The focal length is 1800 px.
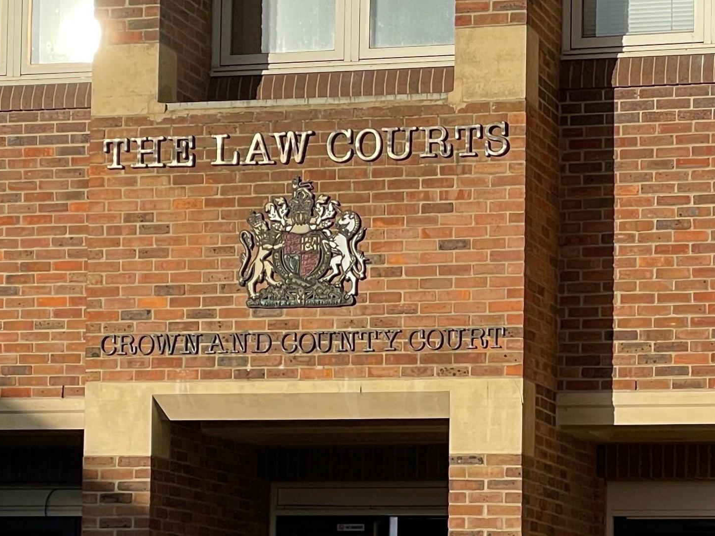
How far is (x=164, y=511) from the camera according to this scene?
37.3ft

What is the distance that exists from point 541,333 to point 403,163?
53.1 inches

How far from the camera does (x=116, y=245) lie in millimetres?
11424

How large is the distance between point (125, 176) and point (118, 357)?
1165mm

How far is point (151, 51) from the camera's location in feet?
38.0

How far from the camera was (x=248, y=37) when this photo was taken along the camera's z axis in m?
12.4

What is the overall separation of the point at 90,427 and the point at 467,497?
246cm

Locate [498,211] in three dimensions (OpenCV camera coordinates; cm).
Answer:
(85, -34, 1088)

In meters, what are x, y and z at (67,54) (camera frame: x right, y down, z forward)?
(-2.02, -1.49, 12.52)

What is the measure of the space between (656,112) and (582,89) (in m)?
0.51

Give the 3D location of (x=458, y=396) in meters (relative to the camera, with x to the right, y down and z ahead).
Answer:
(0.61, 0.77, 10.80)

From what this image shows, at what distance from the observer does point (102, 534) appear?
11212 millimetres

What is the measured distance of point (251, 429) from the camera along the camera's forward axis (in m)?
11.8

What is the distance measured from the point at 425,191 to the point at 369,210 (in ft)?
1.20

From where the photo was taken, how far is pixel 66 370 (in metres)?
11.9

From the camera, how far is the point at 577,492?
39.0 ft

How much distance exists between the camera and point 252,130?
37.4 feet

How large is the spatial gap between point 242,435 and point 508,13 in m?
3.41
